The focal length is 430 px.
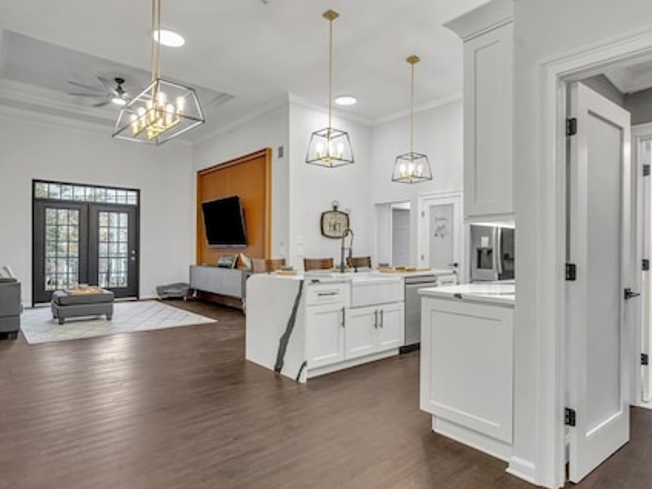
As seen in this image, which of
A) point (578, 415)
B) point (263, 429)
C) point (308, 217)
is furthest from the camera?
point (308, 217)

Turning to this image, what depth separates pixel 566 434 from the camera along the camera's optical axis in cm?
219

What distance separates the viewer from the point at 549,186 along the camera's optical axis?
82.7 inches

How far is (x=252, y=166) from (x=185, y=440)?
613 cm

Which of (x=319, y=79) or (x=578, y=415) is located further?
(x=319, y=79)

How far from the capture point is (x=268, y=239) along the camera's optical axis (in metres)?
7.61

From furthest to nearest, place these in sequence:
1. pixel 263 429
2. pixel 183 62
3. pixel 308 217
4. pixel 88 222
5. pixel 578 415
pixel 88 222, pixel 308 217, pixel 183 62, pixel 263 429, pixel 578 415

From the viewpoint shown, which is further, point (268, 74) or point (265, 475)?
point (268, 74)

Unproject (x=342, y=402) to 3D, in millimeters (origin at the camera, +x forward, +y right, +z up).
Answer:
(3241, 127, -1198)

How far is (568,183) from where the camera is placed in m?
2.16

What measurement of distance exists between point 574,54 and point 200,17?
398 cm

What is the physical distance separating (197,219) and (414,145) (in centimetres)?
526

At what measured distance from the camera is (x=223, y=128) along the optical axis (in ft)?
29.0

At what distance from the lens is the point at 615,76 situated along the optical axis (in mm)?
2993

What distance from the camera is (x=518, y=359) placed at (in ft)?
7.25

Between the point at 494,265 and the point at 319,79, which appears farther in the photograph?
the point at 319,79

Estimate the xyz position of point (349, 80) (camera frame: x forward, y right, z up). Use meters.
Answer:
(6.33, 0.36, 2.40)

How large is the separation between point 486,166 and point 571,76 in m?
0.63

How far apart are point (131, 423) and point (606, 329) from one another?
3017 mm

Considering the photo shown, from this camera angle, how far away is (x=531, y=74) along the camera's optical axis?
217 cm

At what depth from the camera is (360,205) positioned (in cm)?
801

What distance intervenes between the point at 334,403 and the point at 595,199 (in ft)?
7.25

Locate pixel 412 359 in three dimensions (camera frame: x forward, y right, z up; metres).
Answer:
(4.41, 0.91, -1.19)
